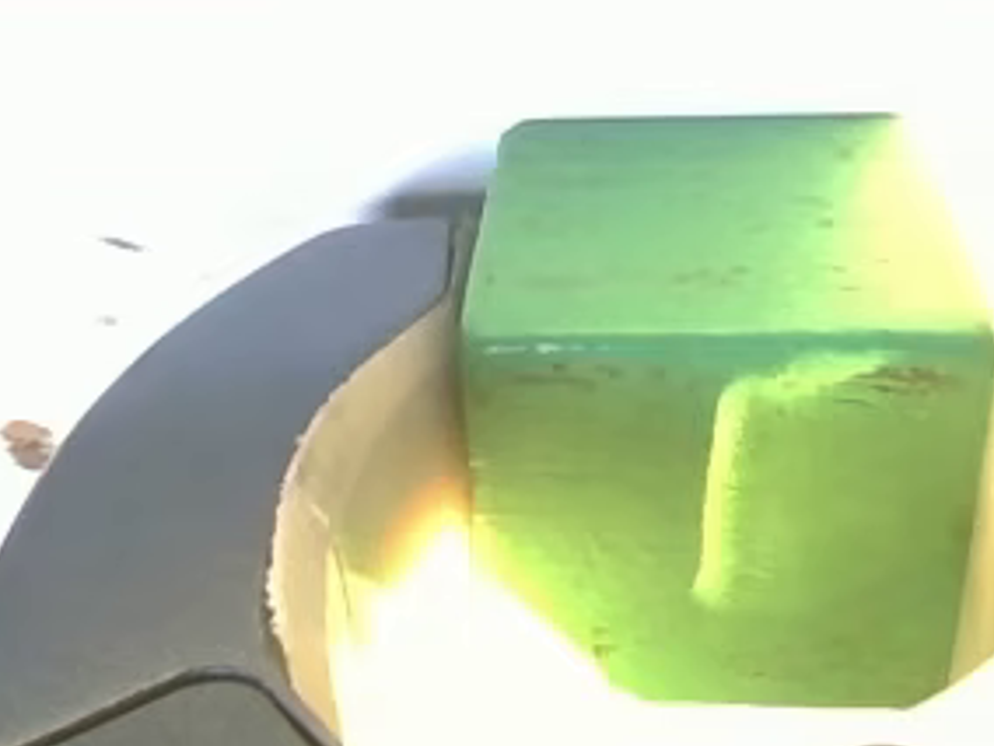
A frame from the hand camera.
Could you estimate how far the green cube located at 726,355 is from the camera? Give it in centimeters. Digits only.
9.7
Measure the width of the green cube located at 726,355 from the image. Give it in centimeters. Digits only.
3.8
